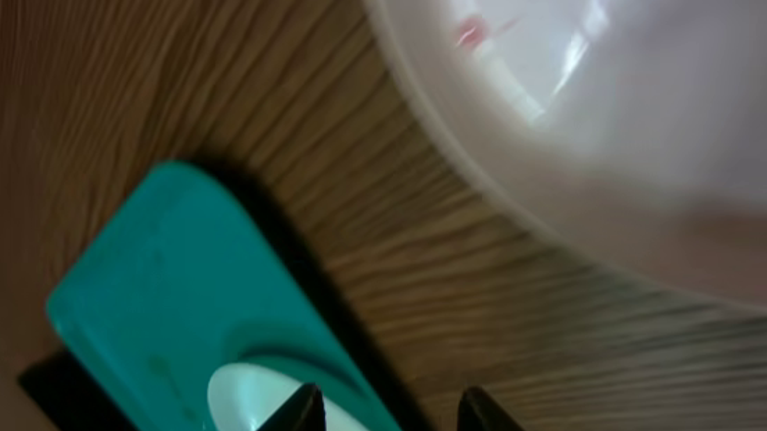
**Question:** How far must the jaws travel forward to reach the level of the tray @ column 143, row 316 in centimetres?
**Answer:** Roughly 23.4 cm.

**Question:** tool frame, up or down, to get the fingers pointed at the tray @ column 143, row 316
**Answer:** Move down.

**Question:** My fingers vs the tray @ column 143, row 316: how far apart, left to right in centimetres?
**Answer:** I'd say 20.1 cm to the left.

